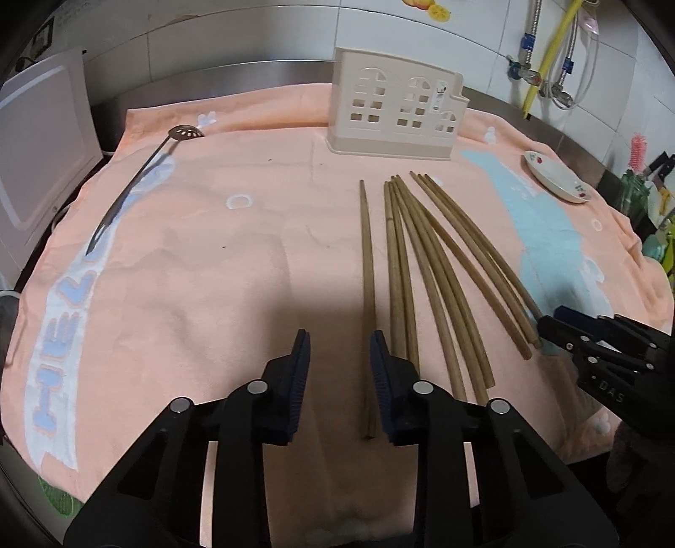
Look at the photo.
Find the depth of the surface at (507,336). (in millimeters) Close to 165 mm.
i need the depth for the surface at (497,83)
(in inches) Somewhere near 14.4 in.
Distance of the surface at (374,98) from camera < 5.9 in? No
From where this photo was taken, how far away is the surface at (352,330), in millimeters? The depth is 159 mm.
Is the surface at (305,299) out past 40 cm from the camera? No
